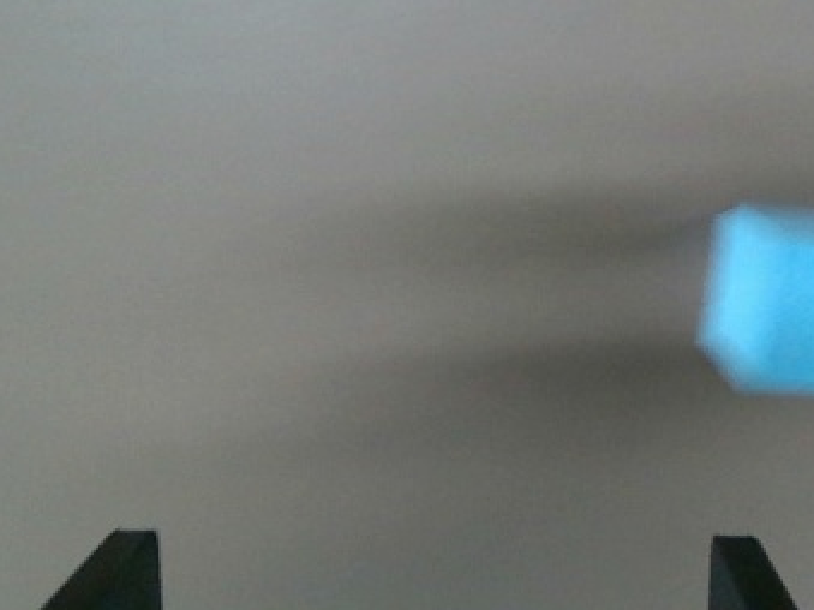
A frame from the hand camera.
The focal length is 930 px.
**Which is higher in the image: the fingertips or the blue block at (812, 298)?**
The blue block at (812, 298) is higher in the image.

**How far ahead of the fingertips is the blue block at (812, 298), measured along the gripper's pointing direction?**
Estimated 189mm.

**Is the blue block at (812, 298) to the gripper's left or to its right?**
Right for the blue block at (812, 298).

